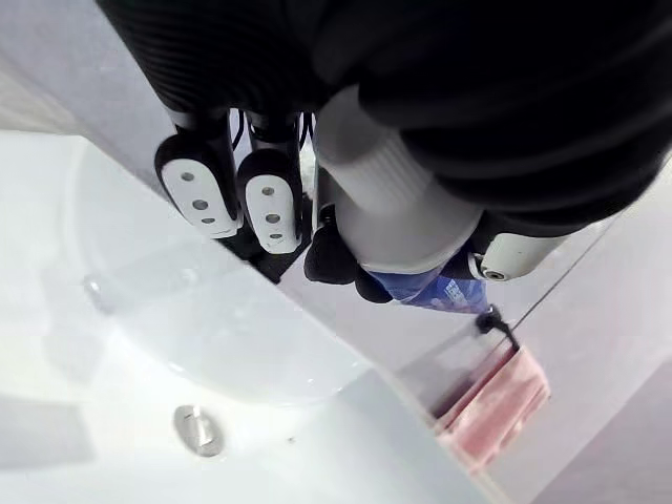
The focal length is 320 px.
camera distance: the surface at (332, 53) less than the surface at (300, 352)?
yes
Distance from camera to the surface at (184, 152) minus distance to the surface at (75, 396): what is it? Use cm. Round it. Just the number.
-11
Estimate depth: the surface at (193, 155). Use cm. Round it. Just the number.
9
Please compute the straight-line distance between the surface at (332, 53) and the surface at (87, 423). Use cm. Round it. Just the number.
25
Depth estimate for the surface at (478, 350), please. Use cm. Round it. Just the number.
69
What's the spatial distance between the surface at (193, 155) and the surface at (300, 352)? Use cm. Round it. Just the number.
33
